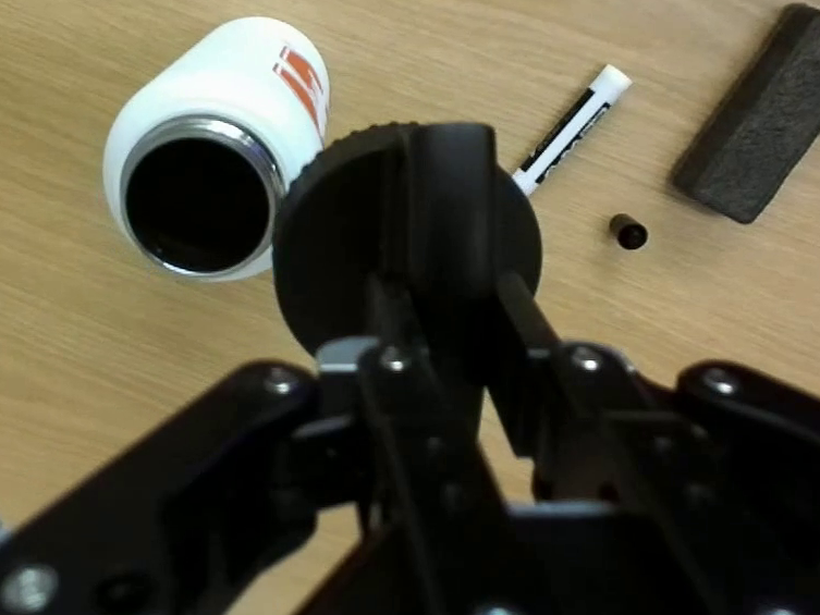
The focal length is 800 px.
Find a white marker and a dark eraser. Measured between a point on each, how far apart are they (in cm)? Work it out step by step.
White marker: at (611, 83), depth ≈ 48.2 cm
Dark eraser: at (795, 86), depth ≈ 46.3 cm
Gap across the image ≈ 9.9 cm
Depth gap = 48.2 - 46.3 = 1.9 cm
Straight-line distance = sqrt(gap across the image^2 + depth gap^2) = sqrt(9.9^2 + 1.9^2) = 10.1 cm
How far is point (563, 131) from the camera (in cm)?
49.5
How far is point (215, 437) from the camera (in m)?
0.106
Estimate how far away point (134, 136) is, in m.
0.296
